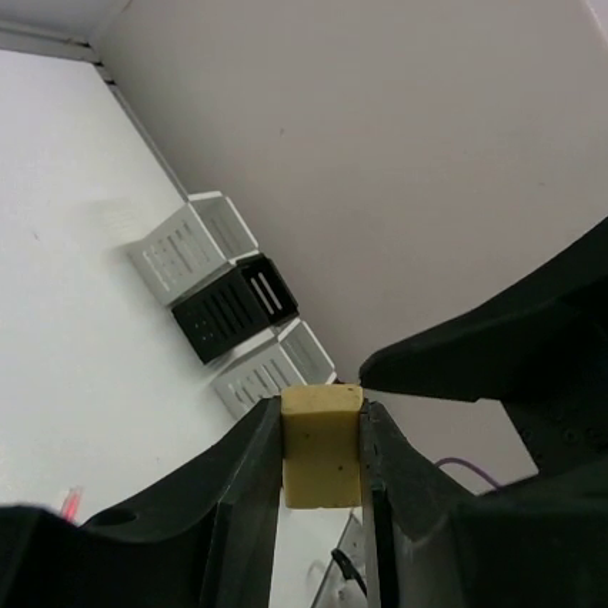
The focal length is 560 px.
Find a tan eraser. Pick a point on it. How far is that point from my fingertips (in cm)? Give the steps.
Where the fingertips would meet: at (316, 413), depth ~ 14.9 cm
Tan eraser: at (318, 414), depth ~ 14.1 cm
Ahead = object depth - fingertip depth = 14.1 - 14.9 = -0.8 cm
Right of the fingertips ~ 0.1 cm
Down from the fingertips ~ 0.0 cm
Straight-line distance = sqrt(ahead**2 + right**2 + down**2) = sqrt((-0.8)**2 + 0.1**2 + 0.0**2) = 0.8 cm
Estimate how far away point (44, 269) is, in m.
0.53
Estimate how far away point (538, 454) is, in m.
0.21
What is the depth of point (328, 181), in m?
0.81
